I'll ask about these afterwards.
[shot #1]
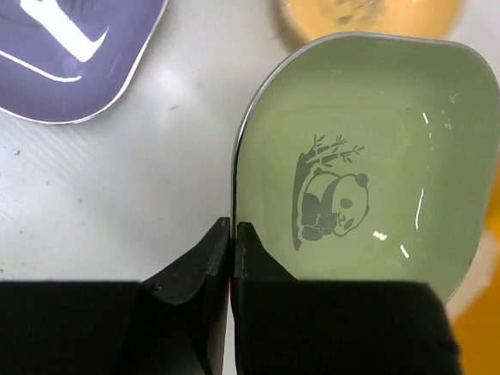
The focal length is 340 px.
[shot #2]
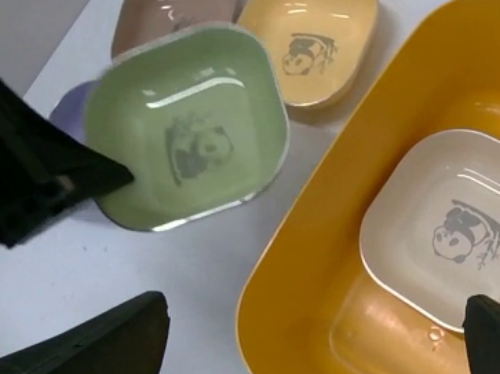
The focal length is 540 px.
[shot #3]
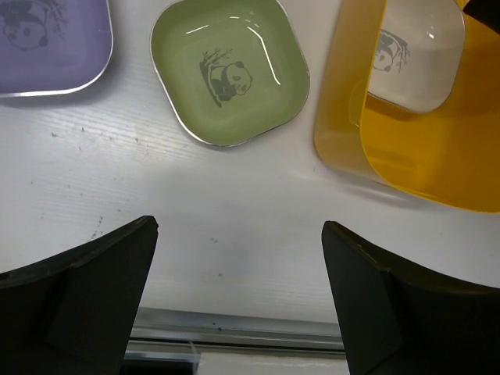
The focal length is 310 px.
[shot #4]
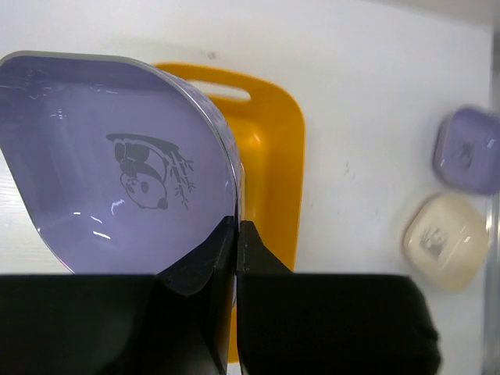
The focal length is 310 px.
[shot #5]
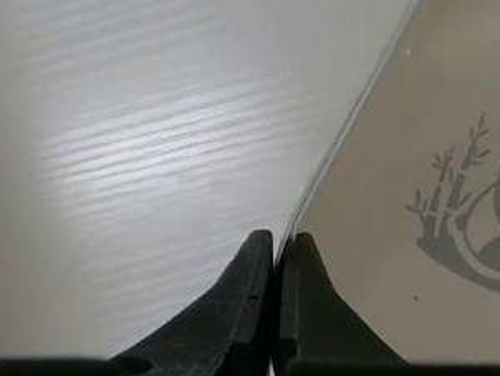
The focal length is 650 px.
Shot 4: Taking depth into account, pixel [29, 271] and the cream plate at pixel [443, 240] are 634 mm apart.
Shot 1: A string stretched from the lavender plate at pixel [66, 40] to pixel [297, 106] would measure 168 mm.
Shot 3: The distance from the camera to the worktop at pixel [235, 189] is 339 mm.
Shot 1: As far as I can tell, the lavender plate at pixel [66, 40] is 222 mm from the camera.
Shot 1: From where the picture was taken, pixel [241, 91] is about 267 mm away.
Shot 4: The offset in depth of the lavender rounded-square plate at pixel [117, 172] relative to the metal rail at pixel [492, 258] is -374 mm.
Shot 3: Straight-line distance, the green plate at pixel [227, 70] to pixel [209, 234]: 177 mm.
